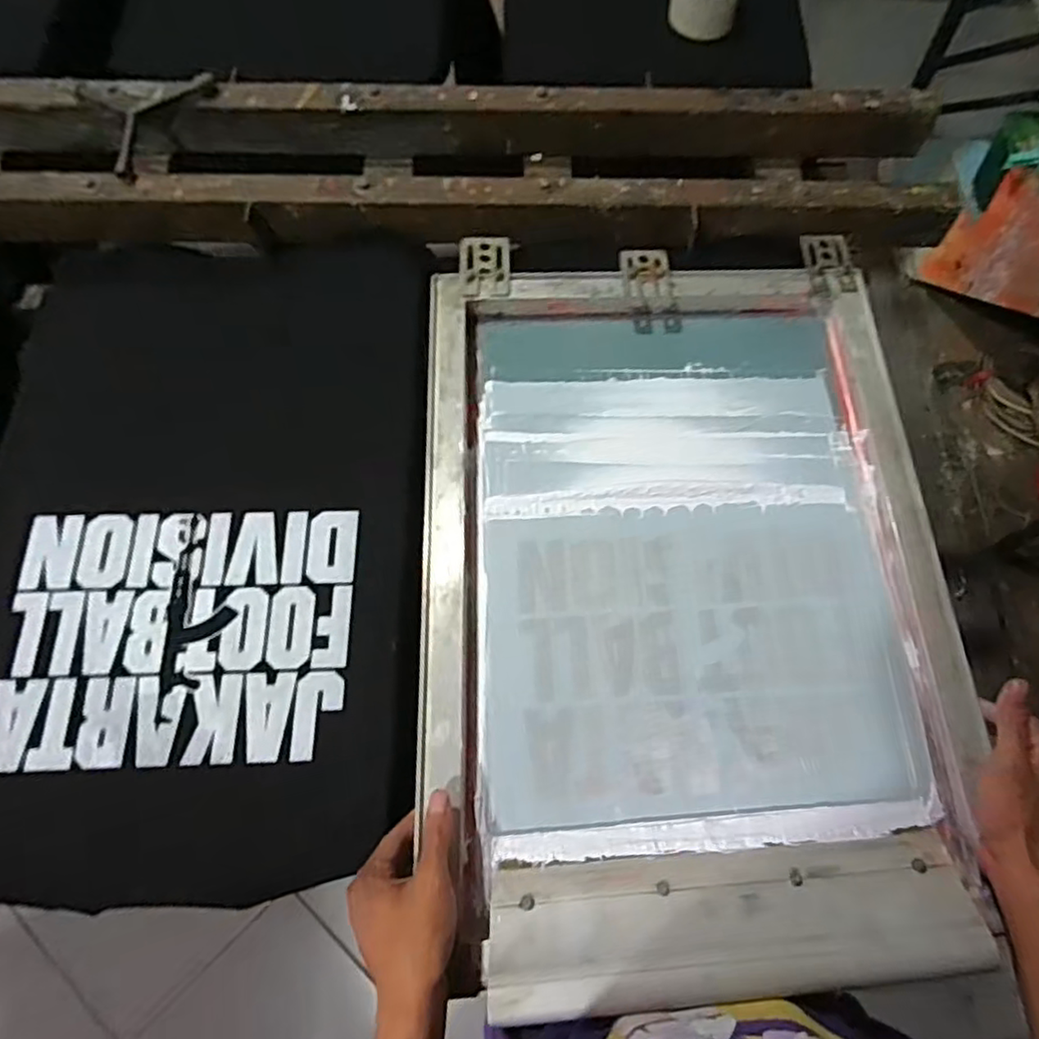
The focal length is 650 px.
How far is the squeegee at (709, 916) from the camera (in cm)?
47.3
